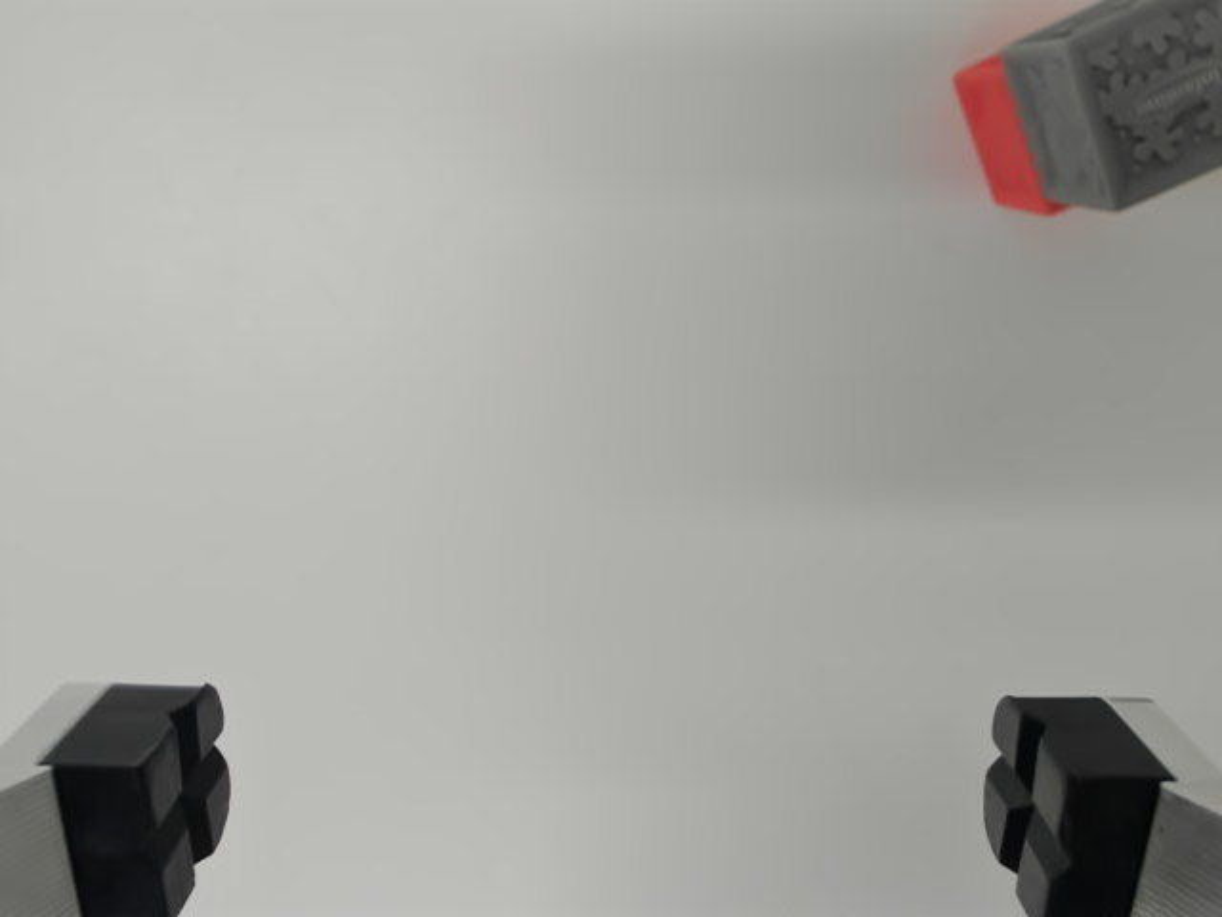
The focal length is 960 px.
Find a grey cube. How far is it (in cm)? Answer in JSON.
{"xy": [1127, 96], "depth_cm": 28.6}
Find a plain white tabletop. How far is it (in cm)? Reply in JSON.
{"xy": [573, 421], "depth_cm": 43.0}
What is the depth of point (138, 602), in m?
0.462
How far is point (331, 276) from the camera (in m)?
0.411
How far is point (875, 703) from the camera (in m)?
0.476
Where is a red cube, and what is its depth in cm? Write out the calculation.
Location: (1001, 130)
Edges: (970, 66), (1032, 212)
Apparent span = √((1032 - 970)² + (212 - 66)²) = 159 px
Actual span ≈ 5.9 cm
Depth = focal length · actual span / apparent span = 960 · 5.9 / 159 = 35.6 cm
